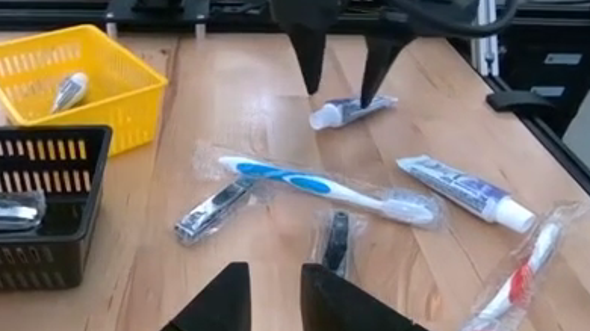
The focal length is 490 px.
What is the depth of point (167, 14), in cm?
59.1
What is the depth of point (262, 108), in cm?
45.8
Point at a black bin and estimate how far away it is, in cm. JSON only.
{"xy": [5, 159], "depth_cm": 33.0}
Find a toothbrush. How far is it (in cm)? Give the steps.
Location: (412, 212)
Opposite edges: (226, 169), (437, 214)
Size in the image = sqrt((437 - 226)^2 + (214 - 169)^2) = 216 px
True size: about 15.3 cm
Depth = focal length * true size / size in the image = 490 * 15.3 / 216 = 34.7 cm
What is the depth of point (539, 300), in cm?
28.7
